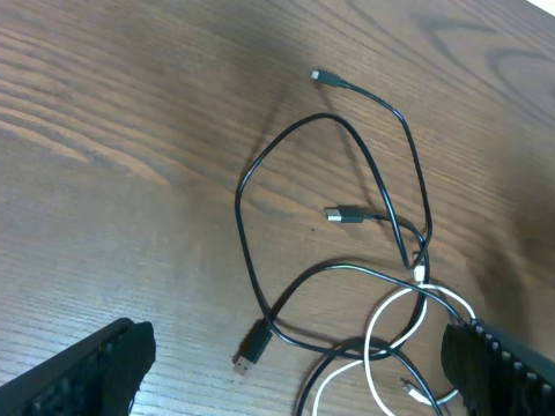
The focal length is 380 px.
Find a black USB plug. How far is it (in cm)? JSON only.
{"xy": [257, 340], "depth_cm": 30.6}
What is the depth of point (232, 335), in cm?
30.2
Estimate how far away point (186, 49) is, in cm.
31.9
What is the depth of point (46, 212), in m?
0.271
